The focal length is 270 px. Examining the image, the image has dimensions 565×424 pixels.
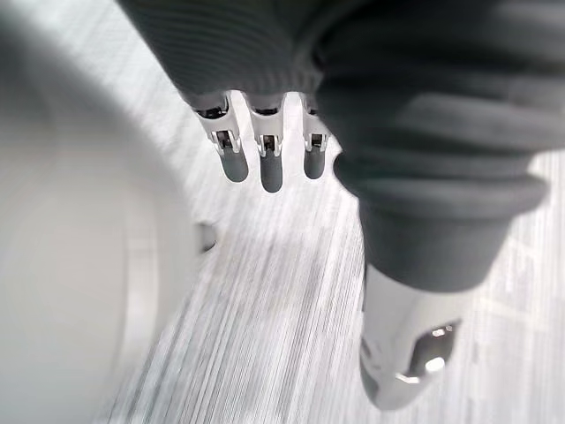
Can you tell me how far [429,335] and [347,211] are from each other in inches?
23.09

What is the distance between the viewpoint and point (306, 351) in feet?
1.856

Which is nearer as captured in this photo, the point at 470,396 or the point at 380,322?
the point at 380,322

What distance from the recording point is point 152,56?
48.9 cm

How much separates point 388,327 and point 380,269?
21mm

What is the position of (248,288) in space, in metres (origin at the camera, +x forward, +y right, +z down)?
(0.527, -0.082, 0.138)

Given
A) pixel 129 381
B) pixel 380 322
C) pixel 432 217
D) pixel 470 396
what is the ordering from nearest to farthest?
pixel 432 217 → pixel 380 322 → pixel 129 381 → pixel 470 396

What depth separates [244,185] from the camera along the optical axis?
21.45 inches

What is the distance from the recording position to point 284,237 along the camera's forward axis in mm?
572

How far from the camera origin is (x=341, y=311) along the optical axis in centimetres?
61.3

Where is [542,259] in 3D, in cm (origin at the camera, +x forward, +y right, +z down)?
(105.7, 100.8, 16.2)

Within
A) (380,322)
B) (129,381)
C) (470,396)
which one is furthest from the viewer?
(470,396)

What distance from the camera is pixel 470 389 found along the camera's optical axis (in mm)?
778

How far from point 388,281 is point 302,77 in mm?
52

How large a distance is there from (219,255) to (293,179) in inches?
9.05

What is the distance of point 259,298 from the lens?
534 millimetres

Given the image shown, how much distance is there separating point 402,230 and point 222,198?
494 mm

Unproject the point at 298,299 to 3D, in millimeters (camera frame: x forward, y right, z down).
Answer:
(570, 20, 174)

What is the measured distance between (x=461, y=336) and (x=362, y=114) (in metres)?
0.958

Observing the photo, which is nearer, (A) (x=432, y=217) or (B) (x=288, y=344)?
(A) (x=432, y=217)

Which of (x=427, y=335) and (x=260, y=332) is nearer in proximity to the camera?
(x=427, y=335)

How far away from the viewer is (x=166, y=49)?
6.2 centimetres

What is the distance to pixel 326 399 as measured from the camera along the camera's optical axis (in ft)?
1.880
